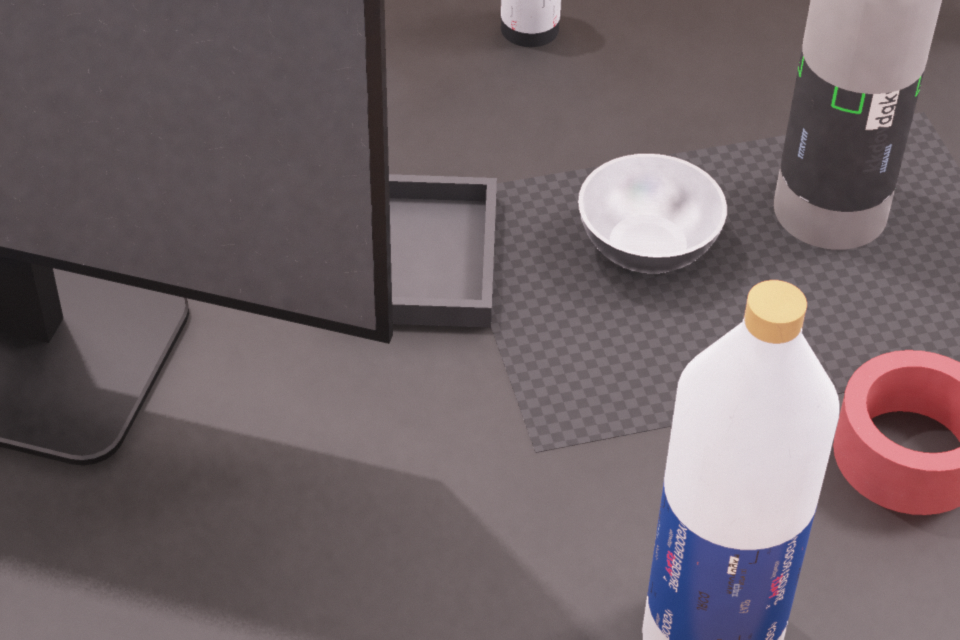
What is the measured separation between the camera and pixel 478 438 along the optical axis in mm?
1299

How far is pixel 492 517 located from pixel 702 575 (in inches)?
8.37

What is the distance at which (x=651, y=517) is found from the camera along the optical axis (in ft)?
4.12

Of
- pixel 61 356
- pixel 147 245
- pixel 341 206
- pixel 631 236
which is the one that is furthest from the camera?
pixel 631 236

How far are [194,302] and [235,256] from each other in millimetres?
192

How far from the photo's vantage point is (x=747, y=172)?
148.4 cm

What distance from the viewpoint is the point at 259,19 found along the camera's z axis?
104.7 centimetres

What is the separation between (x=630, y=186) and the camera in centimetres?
143.9

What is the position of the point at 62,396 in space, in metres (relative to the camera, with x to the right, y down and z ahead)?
(-0.290, 0.053, 1.305)

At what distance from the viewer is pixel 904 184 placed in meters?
1.48

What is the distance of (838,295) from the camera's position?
1.40 m

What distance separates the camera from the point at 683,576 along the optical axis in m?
1.09

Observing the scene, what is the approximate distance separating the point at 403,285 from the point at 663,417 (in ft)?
0.73

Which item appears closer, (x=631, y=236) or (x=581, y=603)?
(x=581, y=603)

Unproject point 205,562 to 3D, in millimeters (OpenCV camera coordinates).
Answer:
(-179, 158, 1225)

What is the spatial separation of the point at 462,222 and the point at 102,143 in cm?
35.7

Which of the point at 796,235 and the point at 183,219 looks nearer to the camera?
the point at 183,219
